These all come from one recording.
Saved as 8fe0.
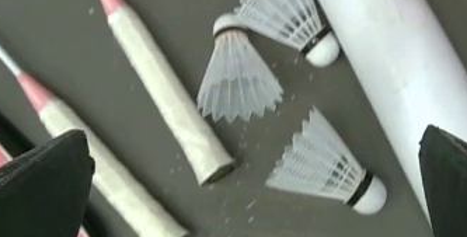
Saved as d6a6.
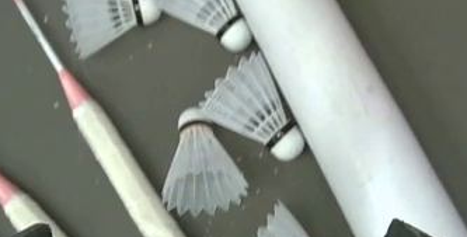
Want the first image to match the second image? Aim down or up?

up

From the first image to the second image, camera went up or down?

up

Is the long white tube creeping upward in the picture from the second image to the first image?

yes

